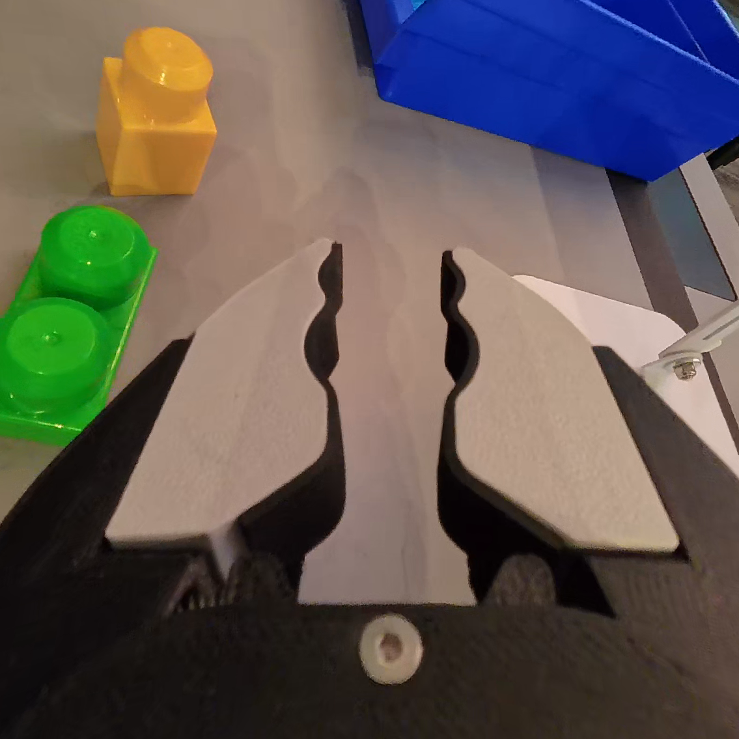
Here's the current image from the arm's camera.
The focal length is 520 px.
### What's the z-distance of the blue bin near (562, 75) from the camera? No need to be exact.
11 inches

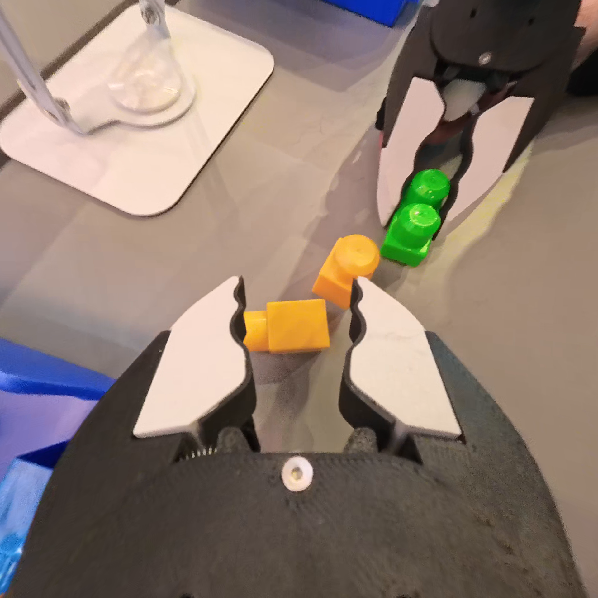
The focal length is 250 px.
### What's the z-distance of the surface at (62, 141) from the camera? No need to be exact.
8 inches

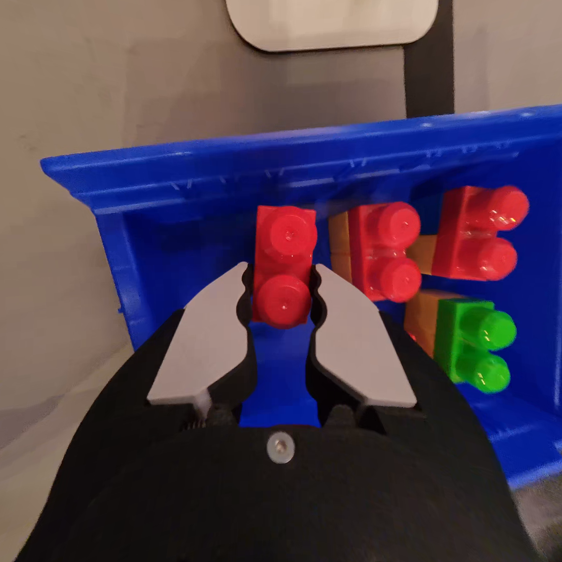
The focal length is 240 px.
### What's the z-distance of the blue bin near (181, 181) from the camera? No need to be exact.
4 inches

